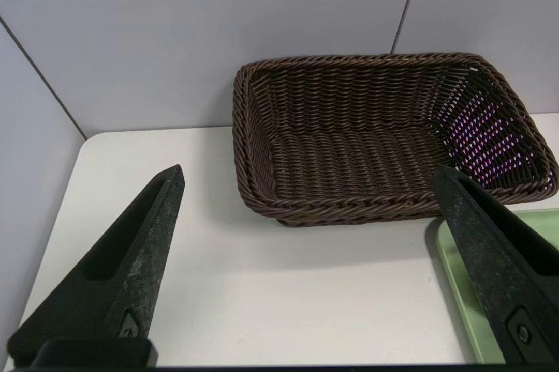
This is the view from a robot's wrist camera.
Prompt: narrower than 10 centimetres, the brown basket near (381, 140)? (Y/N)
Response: N.

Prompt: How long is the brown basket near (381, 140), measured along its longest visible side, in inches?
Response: Maybe 11.8 inches.

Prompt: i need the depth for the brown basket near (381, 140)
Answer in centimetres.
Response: Maybe 43.7 centimetres.

